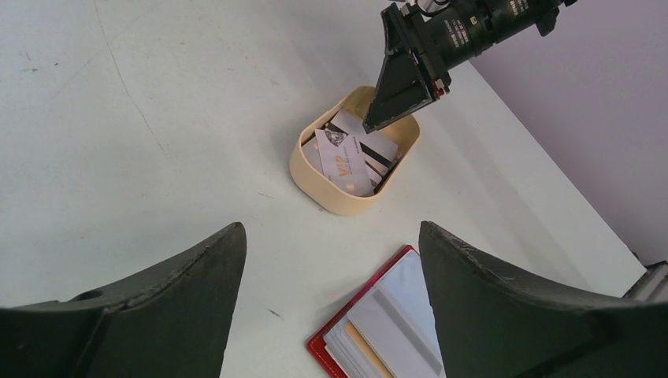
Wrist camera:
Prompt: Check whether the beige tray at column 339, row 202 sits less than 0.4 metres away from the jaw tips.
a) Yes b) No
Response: a

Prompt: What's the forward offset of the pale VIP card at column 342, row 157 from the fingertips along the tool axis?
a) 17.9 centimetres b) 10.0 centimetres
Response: a

